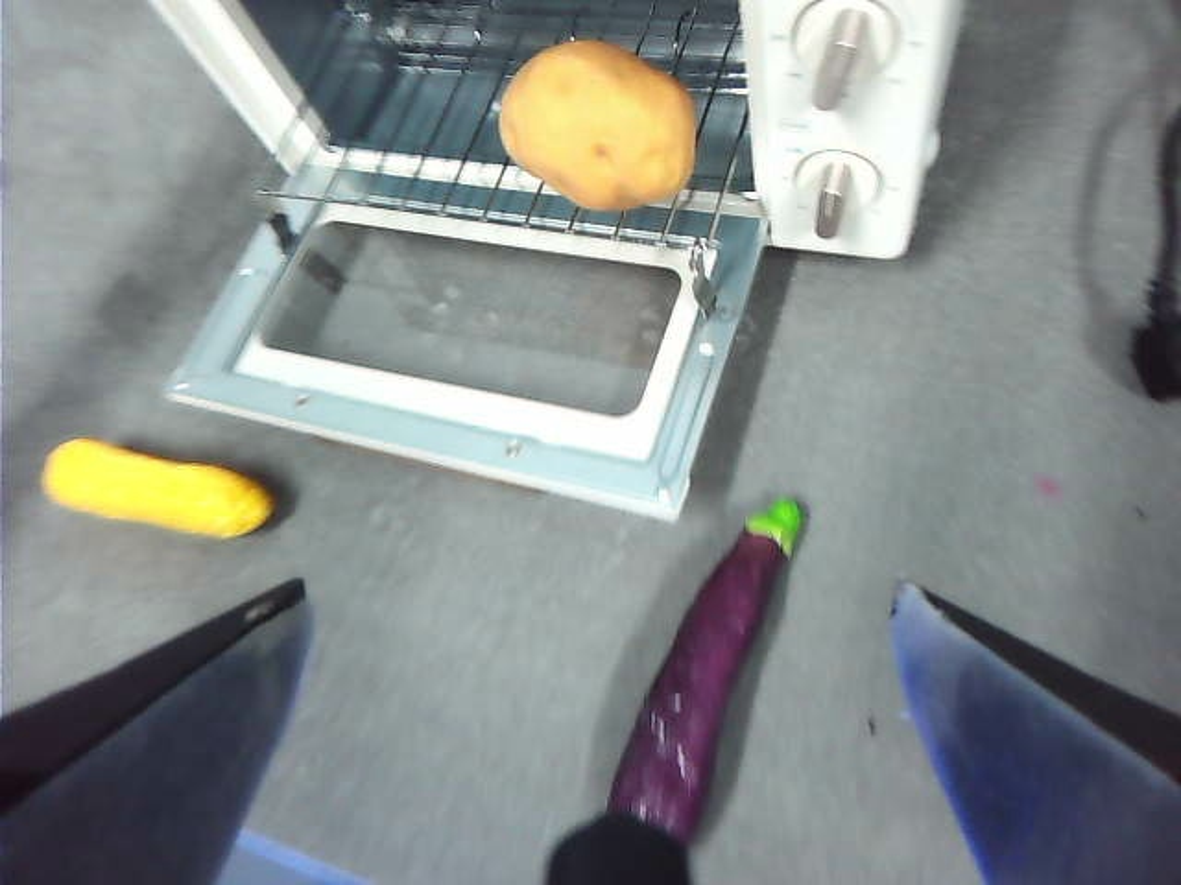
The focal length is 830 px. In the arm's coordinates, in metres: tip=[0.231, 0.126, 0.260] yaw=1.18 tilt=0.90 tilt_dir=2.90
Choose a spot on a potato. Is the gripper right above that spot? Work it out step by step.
Potato: at (600, 124)
Where the gripper would land: (700, 781)
Error right in the image ≈ -0.020 m
Error up in the image ≈ 0.227 m
Image right, in the arm's axes = (cos(yaw), sin(yaw)) = (cos(1.18), sin(1.18)) = (0.381, 0.925)
Image up, in the arm's axes = (-sin(yaw), cos(yaw)) = (-0.925, 0.381)
Move = error right × image right + error up × image up = -0.020 × (0.381, 0.925) + 0.227 × (-0.925, 0.381) = (-0.218, 0.068) m
Target = tip + move = (0.231, 0.126) + (-0.218, 0.068) = (0.013, 0.194) m
Length of the move = √((-0.218)² + 0.068²) = 0.228 m
Lined up (within 0.02 m)? 0.228 ≥ 0.02, so no
